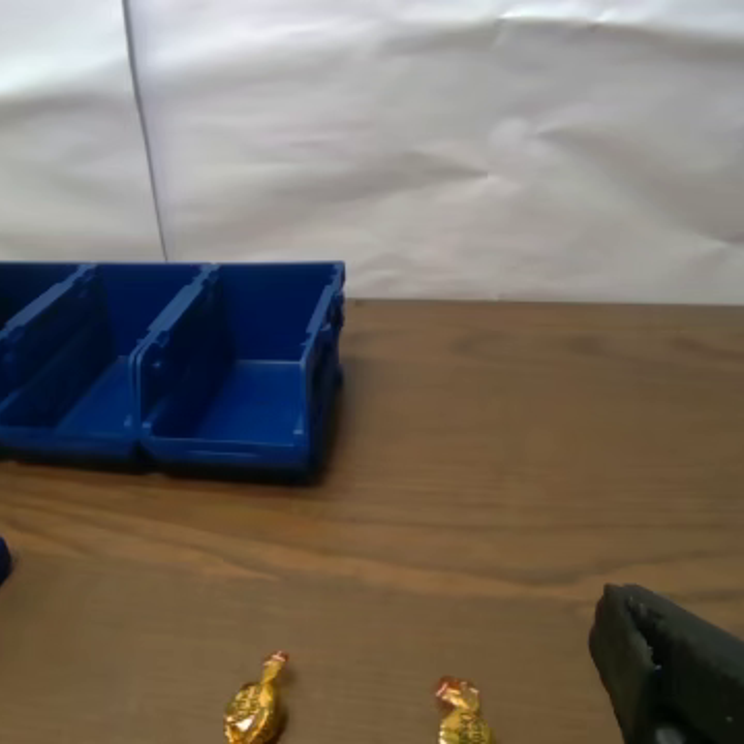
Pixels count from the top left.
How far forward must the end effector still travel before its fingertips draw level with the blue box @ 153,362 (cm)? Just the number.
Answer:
26.9
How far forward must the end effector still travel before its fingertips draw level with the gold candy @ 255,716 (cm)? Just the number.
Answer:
9.1
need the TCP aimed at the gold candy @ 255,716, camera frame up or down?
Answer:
down
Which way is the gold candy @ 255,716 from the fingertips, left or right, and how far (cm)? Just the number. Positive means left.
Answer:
1.4
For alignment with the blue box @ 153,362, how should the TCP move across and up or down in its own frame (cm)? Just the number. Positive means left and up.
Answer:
[8.0, -10.1]
